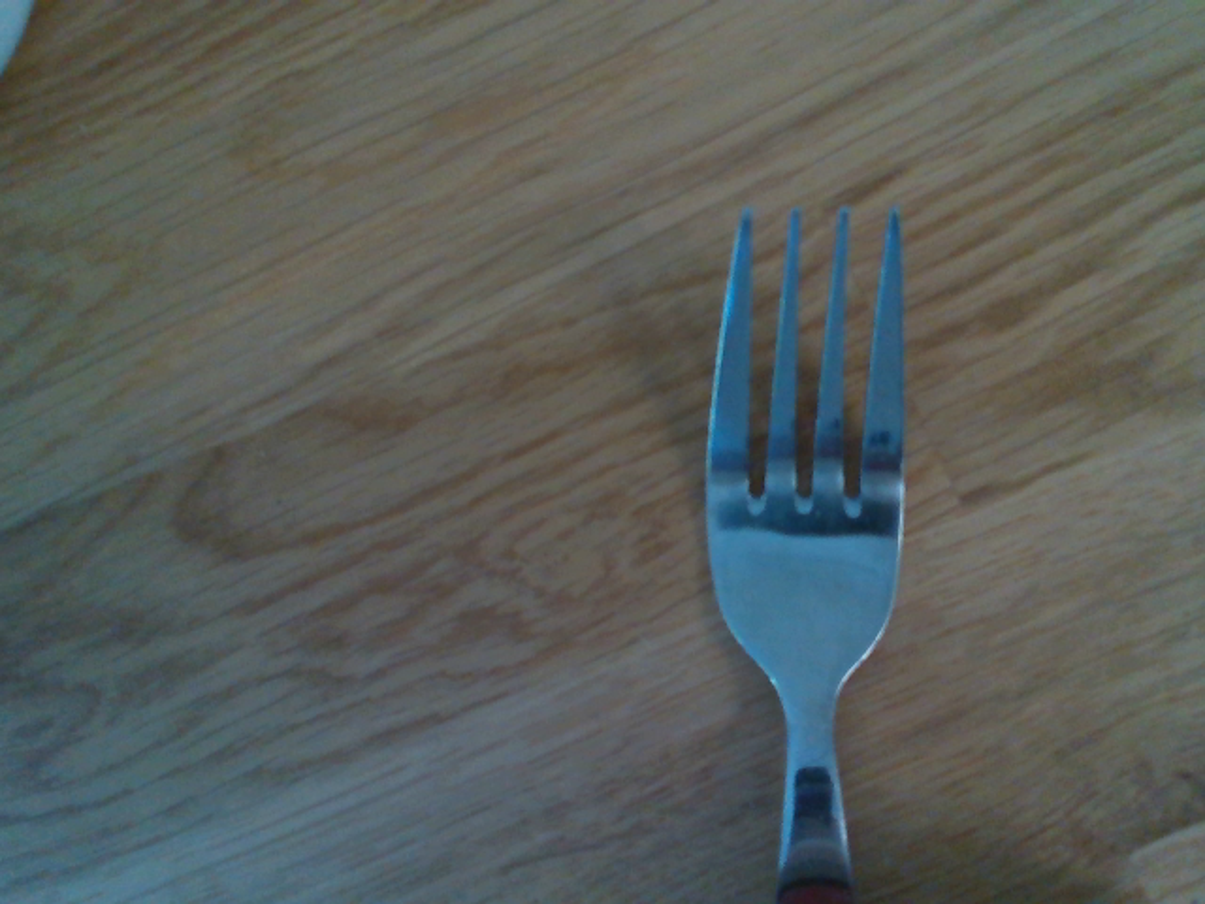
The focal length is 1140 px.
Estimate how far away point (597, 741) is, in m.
0.158
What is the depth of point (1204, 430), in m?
0.162
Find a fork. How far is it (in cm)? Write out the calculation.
Position in the image: (804, 569)
Endpoints: (710, 556), (897, 556)
Size in the image = 897 - 710 = 187 px
Actual size ≈ 2.6 cm
Depth = focal length * actual size / size in the image = 1140 * 2.6 / 187 = 15.9 cm
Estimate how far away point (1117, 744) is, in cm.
15.5
